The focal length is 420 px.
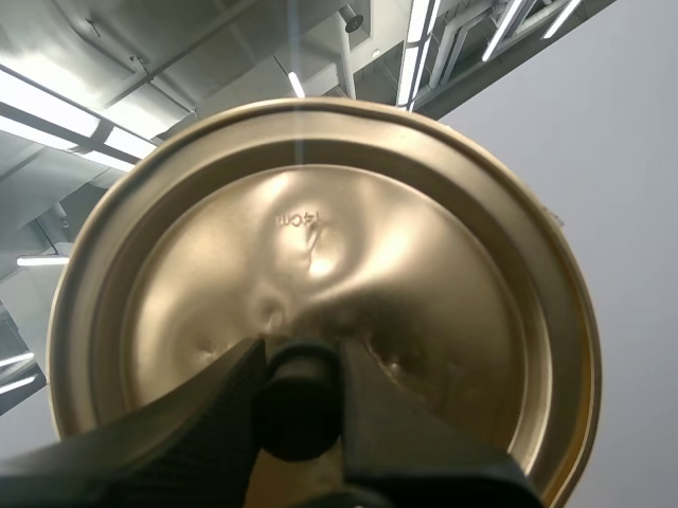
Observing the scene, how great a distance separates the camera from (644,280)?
1.214 ft

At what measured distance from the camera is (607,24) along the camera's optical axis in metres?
0.390

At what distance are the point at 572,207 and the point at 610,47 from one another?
0.160 metres

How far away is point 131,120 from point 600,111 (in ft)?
7.697

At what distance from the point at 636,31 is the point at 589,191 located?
0.525 ft

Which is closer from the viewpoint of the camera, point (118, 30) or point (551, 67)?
point (551, 67)

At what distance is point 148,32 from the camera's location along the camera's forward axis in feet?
5.439

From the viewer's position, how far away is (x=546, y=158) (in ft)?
1.279

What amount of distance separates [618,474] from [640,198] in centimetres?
25.0

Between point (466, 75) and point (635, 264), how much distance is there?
3.981 metres

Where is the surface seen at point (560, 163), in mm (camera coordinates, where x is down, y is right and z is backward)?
(-80, 204, -387)

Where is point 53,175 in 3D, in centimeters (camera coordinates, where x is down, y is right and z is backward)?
(-44.6, -177.1, -249.7)

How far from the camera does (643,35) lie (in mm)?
386

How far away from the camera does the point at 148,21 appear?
1.599m

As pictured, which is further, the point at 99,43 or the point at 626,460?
the point at 99,43

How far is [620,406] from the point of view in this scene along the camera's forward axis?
36.8cm

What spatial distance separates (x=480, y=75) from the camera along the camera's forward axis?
3.857 m

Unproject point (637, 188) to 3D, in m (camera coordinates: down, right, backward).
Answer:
(-0.054, 0.269, -0.376)

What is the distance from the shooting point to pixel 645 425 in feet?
1.198

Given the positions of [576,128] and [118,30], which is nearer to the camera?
[576,128]
